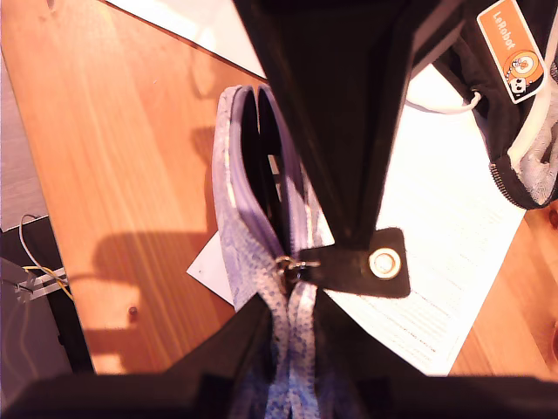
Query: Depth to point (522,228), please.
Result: 354 mm
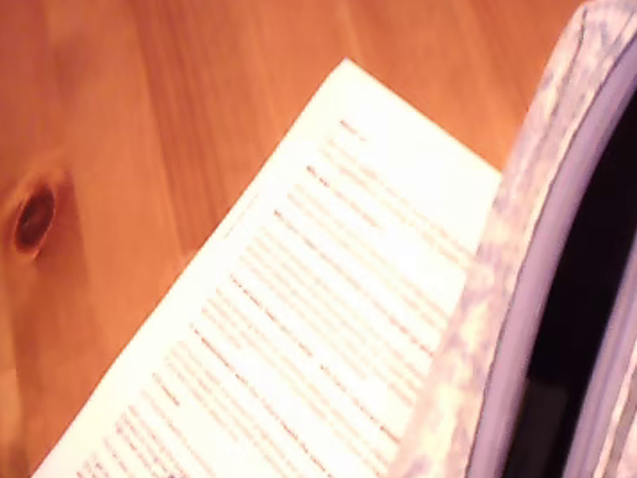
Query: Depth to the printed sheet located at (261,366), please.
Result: 300 mm
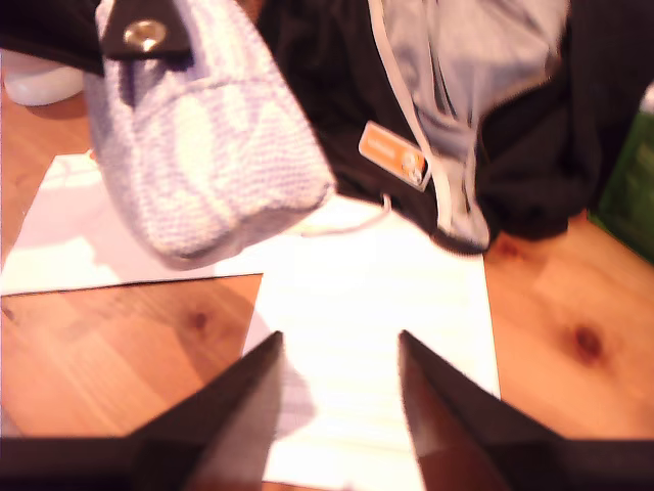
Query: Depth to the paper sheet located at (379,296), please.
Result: 427 mm
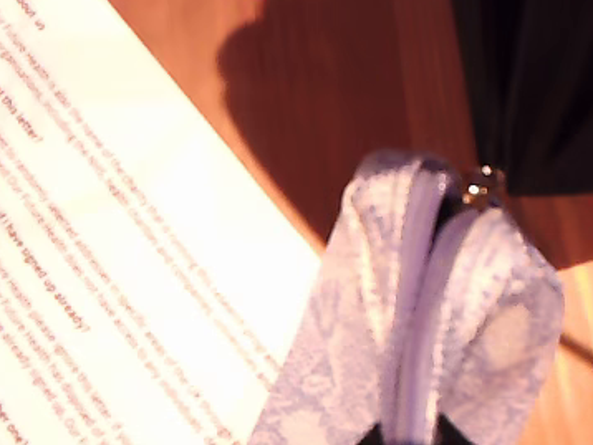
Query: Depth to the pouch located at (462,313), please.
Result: 124 mm
